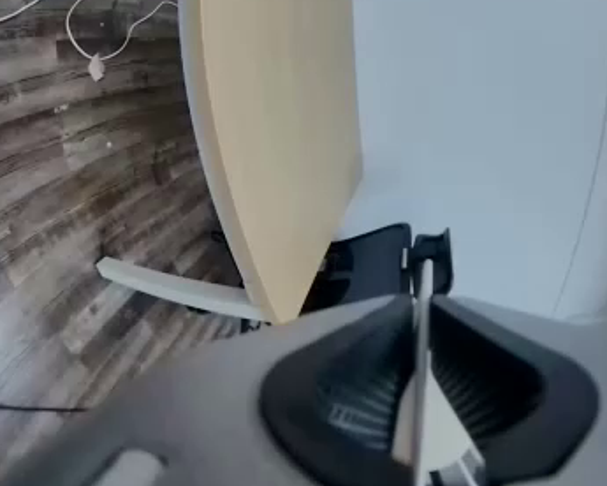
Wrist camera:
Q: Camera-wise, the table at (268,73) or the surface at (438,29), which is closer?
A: the table at (268,73)
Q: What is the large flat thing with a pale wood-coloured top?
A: A table.
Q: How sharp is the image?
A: Somewhat soft and blurry.
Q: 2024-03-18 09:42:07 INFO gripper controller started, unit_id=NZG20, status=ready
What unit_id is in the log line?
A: NZG20
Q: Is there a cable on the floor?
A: Yes, a white cable lies on the floor.
